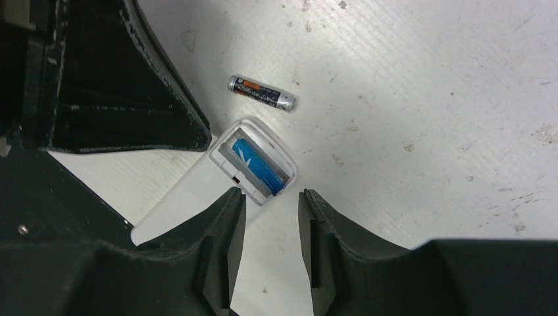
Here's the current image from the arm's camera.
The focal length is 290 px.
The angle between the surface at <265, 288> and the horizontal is 0°.
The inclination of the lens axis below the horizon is 70°.
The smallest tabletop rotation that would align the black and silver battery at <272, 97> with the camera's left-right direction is 18°.
